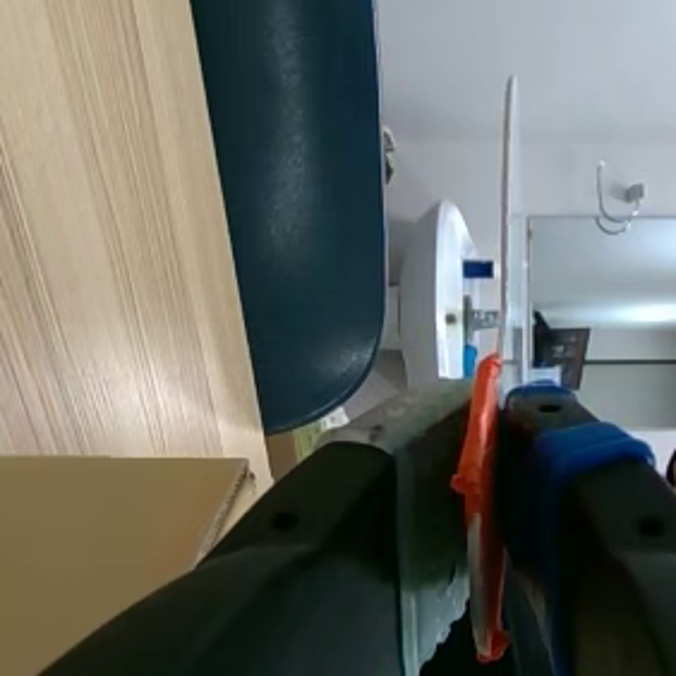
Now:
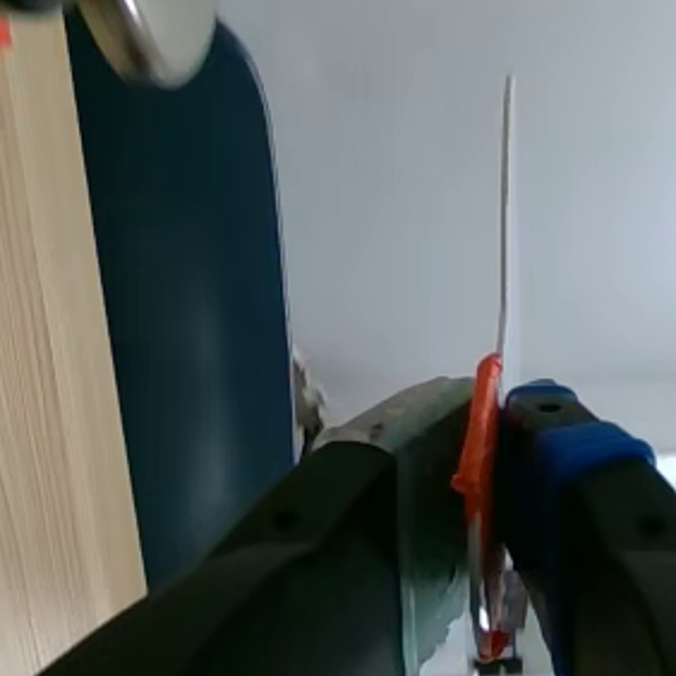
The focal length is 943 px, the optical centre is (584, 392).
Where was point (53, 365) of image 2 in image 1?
[142, 53]
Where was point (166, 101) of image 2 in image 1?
out of view
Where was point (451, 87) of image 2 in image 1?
out of view
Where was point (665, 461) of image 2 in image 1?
out of view
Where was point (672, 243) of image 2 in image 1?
out of view
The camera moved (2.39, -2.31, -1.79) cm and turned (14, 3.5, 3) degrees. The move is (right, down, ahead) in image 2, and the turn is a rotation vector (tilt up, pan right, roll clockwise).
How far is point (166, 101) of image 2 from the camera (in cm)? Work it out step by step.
In image 1: out of view, so can't triangulate
Depth ≈ 51.1 cm
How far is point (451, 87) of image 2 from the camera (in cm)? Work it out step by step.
In image 1: out of view, so can't triangulate
Depth ≈ 148.5 cm
